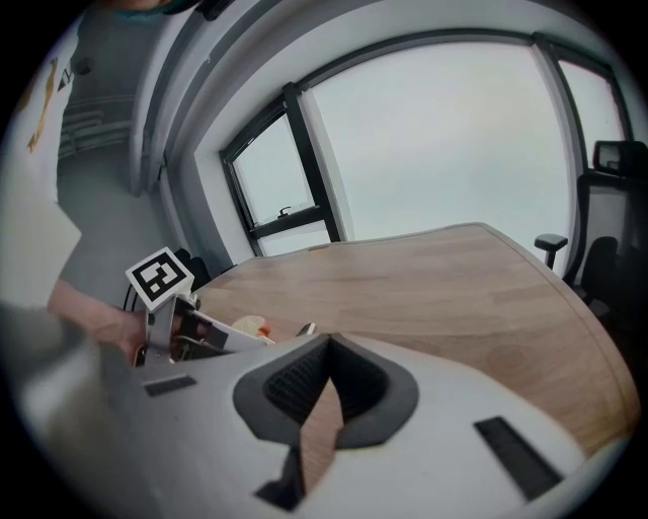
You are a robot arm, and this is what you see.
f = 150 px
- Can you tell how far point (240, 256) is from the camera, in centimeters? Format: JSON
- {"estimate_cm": 131.7}
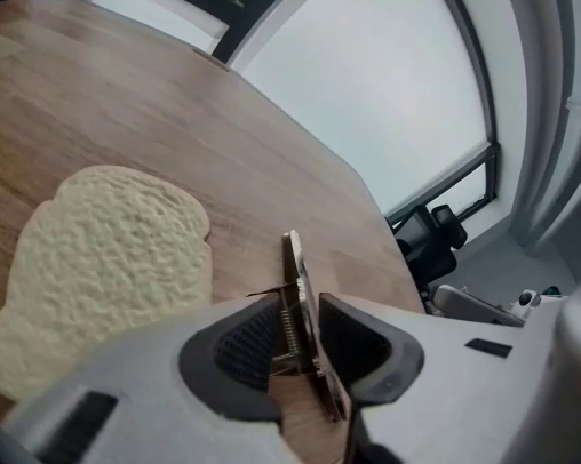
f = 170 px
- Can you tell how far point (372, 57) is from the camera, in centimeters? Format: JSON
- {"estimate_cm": 50.9}
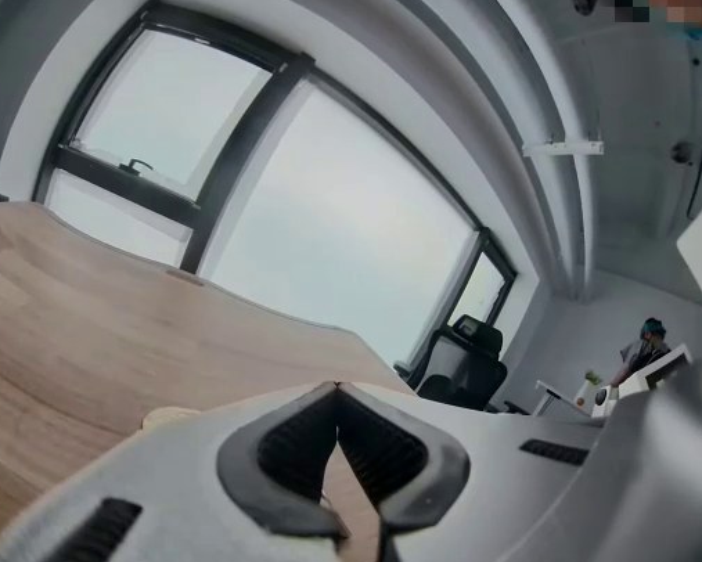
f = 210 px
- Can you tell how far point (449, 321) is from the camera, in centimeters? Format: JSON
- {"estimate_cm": 167.9}
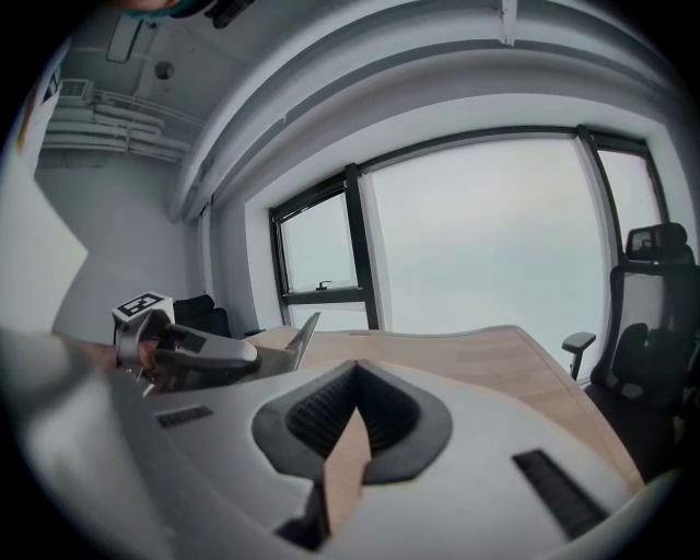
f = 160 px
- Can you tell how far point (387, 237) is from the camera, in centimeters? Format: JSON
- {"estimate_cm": 104.9}
